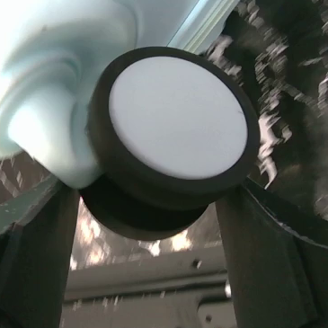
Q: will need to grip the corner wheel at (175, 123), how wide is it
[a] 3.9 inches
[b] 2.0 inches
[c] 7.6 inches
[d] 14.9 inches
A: b
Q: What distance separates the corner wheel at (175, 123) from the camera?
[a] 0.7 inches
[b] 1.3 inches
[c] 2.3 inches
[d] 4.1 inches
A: d
